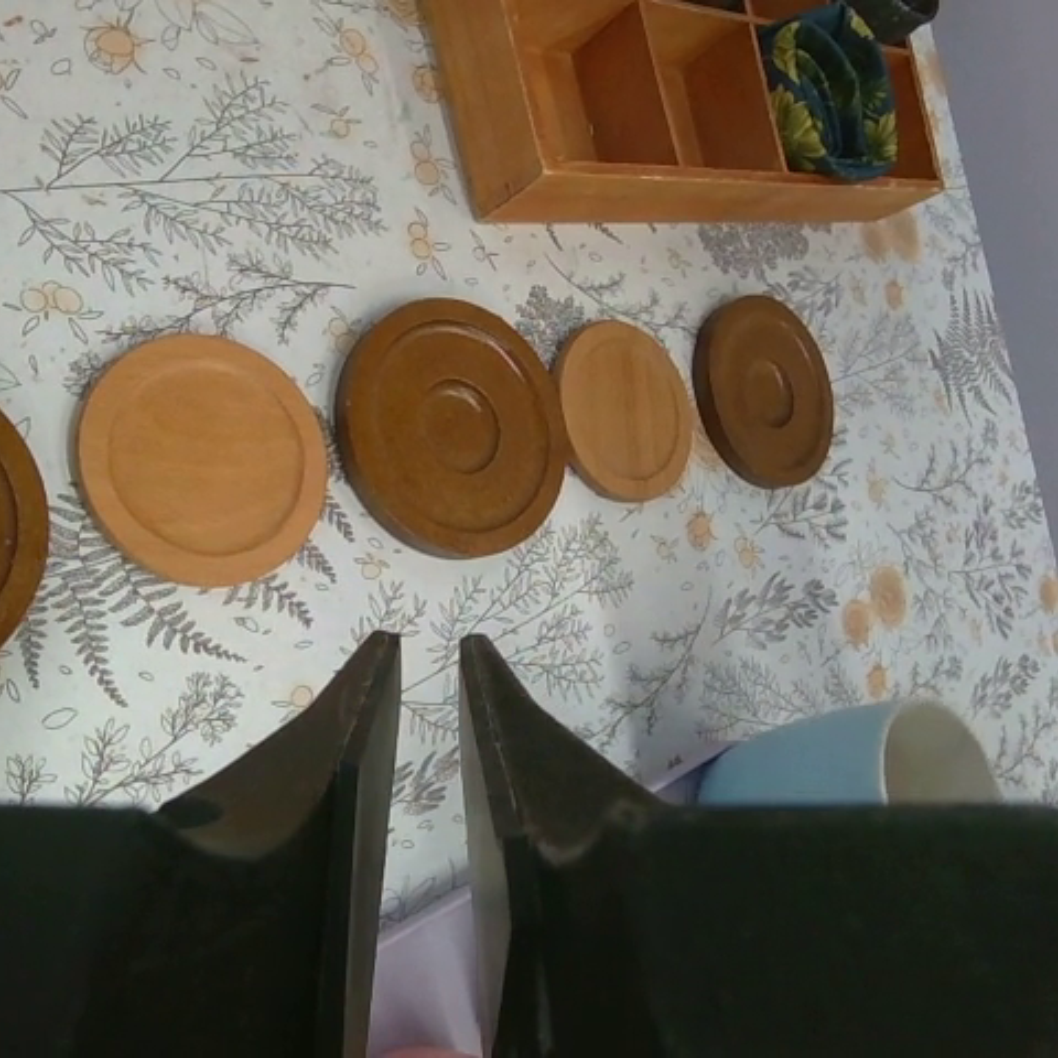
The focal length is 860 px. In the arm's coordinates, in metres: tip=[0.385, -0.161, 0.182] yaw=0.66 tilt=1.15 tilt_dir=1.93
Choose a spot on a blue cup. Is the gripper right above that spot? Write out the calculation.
Blue cup: at (873, 750)
Where the gripper would land: (154, 671)
Offset right in the image ≈ 0.243 m
Offset up in the image ≈ -0.029 m
Image right, in the arm's axes = (cos(yaw), sin(yaw)) = (cos(0.66), sin(0.66)) = (0.790, 0.613)
Image up, in the arm's axes = (-sin(yaw), cos(yaw)) = (-0.613, 0.790)
Move = offset right × image right + offset up × image up = 0.243 × (0.790, 0.613) + (-0.029) × (-0.613, 0.790) = (0.210, 0.126) m
New position = tip + move = (0.385, -0.161) + (0.210, 0.126) = (0.595, -0.035) m
Distance to move = √(0.210² + 0.126²) = 0.245 m
Lined up (within 0.02 m)? 0.245 ≥ 0.02, so no
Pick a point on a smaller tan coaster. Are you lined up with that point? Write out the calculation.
Smaller tan coaster: at (624, 397)
Where the gripper would land: (154, 671)
Offset right in the image ≈ 0.213 m
Offset up in the image ≈ 0.135 m
Image right, in the arm's axes = (cos(yaw), sin(yaw)) = (cos(0.66), sin(0.66)) = (0.790, 0.613)
Image up, in the arm's axes = (-sin(yaw), cos(yaw)) = (-0.613, 0.790)
Move = offset right × image right + offset up × image up = 0.213 × (0.790, 0.613) + 0.135 × (-0.613, 0.790) = (0.086, 0.237) m
New position = tip + move = (0.385, -0.161) + (0.086, 0.237) = (0.471, 0.076) m
Distance to move = √(0.086² + 0.237²) = 0.252 m
Lined up (within 0.02 m)? 0.252 ≥ 0.02, so no
